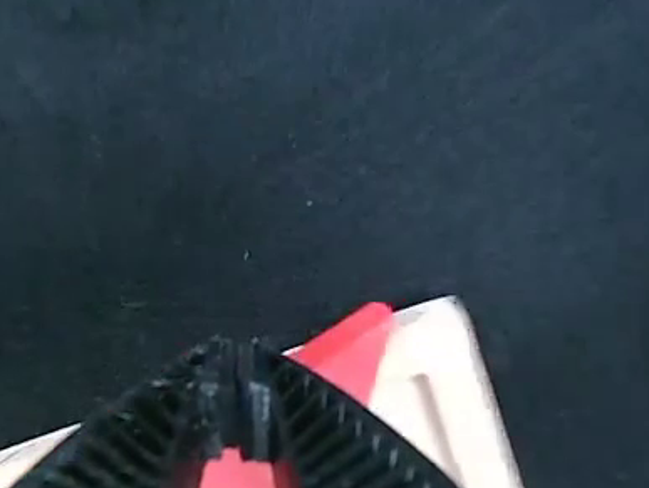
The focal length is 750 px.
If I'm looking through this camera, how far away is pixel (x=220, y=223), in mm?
140
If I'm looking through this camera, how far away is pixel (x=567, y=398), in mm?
156
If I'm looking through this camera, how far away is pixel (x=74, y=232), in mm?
138
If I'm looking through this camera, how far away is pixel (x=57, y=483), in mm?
94
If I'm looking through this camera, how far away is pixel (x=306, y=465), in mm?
100
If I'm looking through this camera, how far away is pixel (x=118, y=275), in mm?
141
